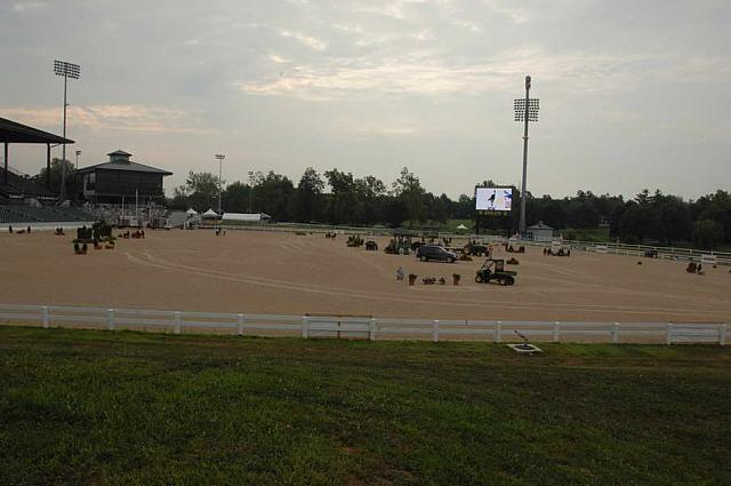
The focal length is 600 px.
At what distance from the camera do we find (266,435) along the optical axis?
6957mm

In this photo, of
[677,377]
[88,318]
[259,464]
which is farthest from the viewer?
[88,318]

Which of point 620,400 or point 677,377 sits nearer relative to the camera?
point 620,400

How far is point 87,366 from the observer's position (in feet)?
31.0

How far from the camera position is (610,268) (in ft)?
159

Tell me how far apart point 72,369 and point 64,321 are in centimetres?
1015

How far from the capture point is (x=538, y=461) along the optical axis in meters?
7.43

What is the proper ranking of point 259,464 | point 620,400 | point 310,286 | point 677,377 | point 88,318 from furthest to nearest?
1. point 310,286
2. point 88,318
3. point 677,377
4. point 620,400
5. point 259,464

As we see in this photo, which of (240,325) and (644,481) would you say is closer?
(644,481)

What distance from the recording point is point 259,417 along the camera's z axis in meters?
7.42

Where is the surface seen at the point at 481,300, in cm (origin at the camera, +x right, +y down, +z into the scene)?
(527, 259, 2719)

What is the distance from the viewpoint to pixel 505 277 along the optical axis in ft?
111

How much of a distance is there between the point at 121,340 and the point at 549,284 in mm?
25852

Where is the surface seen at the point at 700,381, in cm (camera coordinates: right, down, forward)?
(731, 301, 1305)

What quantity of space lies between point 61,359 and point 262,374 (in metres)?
3.59

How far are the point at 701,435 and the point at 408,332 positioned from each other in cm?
884

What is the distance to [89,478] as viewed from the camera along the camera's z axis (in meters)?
5.90

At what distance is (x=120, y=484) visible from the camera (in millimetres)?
5758

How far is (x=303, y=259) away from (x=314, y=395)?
123 ft

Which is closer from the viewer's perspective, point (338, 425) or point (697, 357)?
point (338, 425)

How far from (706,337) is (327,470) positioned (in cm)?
1657

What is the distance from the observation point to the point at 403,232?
75.1 metres

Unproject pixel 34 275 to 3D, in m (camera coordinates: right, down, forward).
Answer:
(-15.98, 1.55, 28.92)
